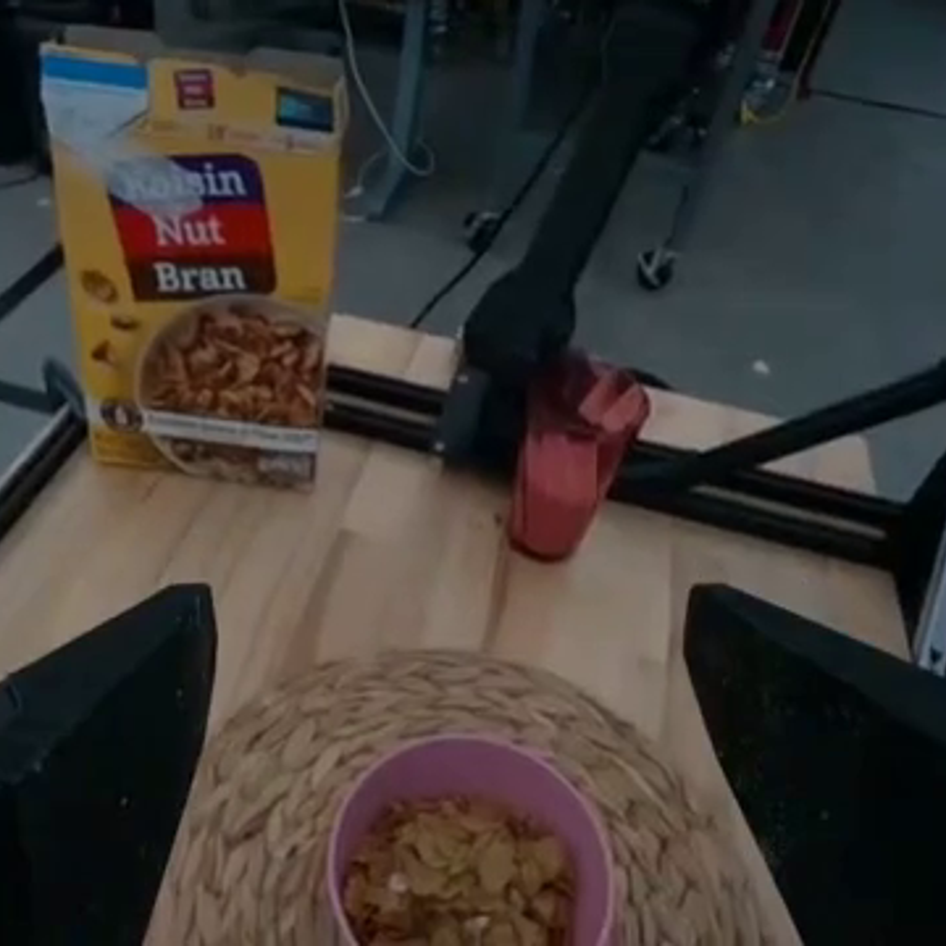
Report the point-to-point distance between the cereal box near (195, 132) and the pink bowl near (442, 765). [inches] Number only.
17.3
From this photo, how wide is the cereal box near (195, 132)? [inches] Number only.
7.9
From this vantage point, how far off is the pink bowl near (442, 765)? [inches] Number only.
19.8
